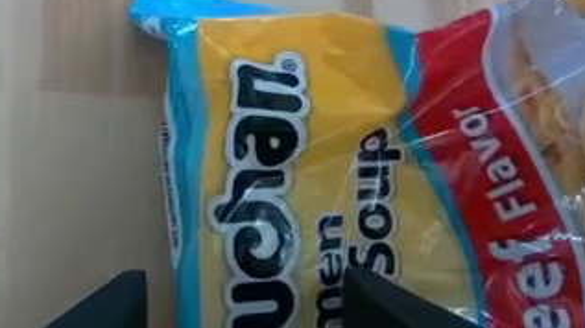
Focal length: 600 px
Let me know the depth of the point at 517,163. (Unit: centimetres) Digits only. 12.0
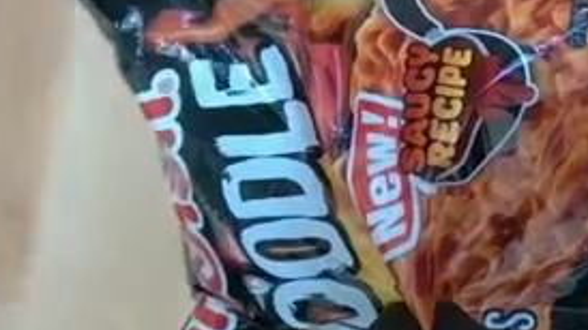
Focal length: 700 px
Let me know the depth of the point at 335,9. (Unit: centimetres) Digits only. 10.7
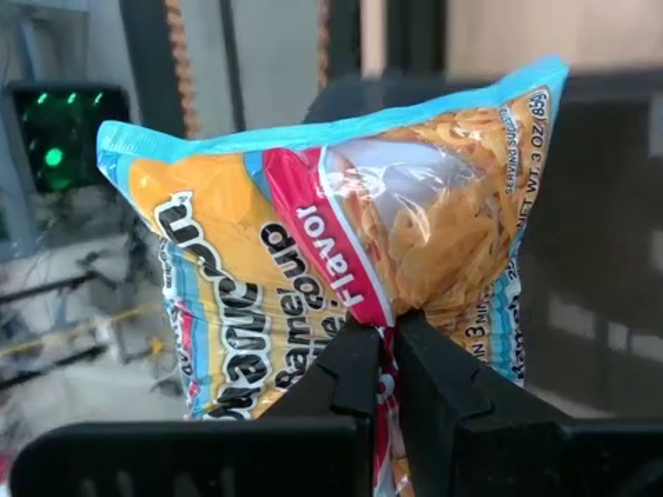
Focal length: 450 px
Let me know the depth of the point at 218,384. (Unit: centimetres) Digits only. 13.2
